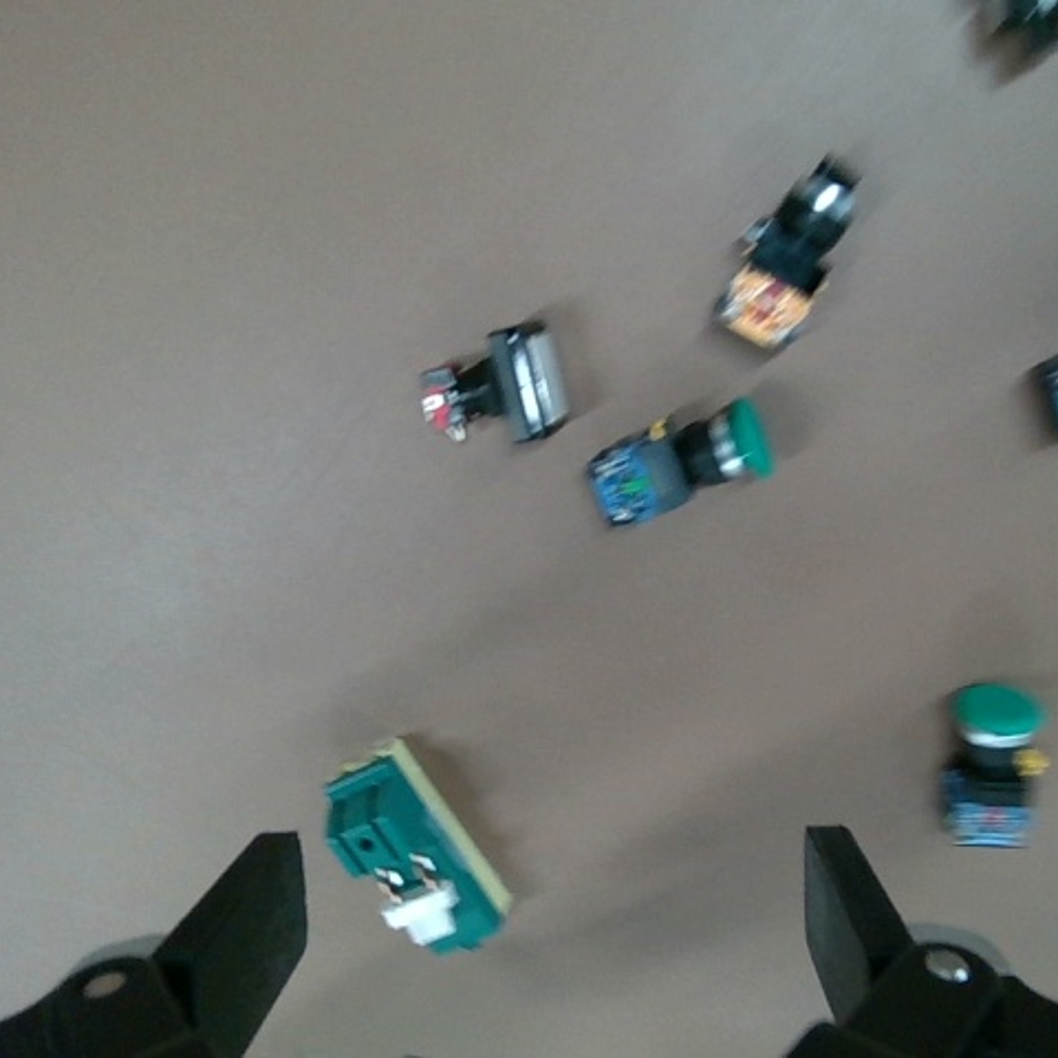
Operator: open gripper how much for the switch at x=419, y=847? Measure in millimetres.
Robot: Probably around 52 mm.
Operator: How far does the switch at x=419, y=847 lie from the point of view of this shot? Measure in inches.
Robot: That's 17.5 in.
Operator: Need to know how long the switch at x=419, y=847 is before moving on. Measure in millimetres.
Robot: close to 123 mm
